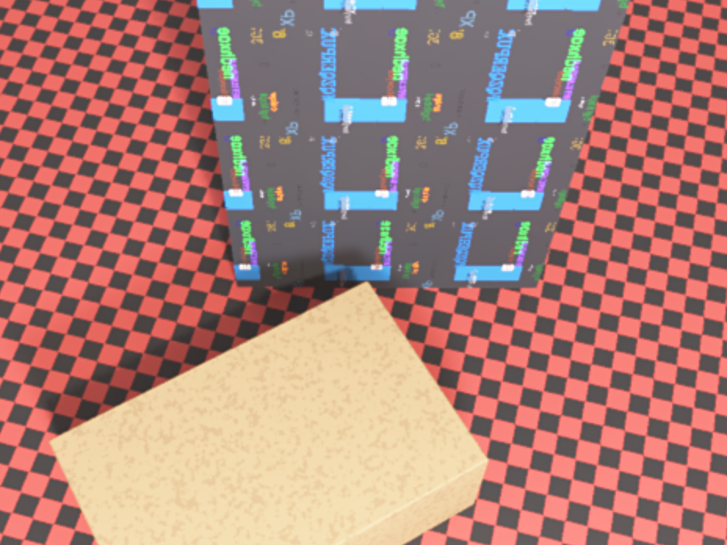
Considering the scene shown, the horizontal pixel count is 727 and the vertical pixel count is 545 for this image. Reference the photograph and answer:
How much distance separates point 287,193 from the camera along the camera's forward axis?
643 mm

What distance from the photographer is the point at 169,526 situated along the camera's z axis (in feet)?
1.91

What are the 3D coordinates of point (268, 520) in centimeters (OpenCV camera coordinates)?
(-4.9, 12.8, 58.5)

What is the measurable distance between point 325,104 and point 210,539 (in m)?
0.23

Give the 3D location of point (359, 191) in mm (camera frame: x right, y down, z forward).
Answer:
(-2, -46, 643)

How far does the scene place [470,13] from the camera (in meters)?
0.52

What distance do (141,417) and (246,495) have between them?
0.07 m

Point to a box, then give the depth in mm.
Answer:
(270, 472), 599 mm

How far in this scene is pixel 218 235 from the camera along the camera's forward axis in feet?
2.48

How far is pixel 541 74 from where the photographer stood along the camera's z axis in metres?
0.56

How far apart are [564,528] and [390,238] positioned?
0.20 m

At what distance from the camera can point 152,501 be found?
1.931 feet

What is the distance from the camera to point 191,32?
33.31 inches

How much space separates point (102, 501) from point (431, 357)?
0.23 meters

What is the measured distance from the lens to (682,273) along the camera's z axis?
75.2cm
